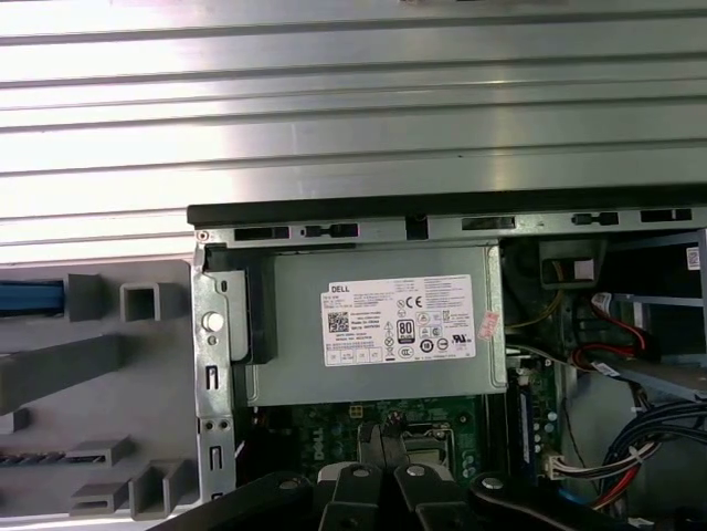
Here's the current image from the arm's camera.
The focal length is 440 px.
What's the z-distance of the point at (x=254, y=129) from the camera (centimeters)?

38.2cm

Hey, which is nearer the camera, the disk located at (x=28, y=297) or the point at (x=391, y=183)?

the disk located at (x=28, y=297)

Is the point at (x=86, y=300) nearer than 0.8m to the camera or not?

yes

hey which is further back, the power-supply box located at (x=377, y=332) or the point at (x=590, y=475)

the point at (x=590, y=475)

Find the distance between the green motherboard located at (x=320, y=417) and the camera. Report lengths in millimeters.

358mm

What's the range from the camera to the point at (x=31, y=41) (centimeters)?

38.0cm

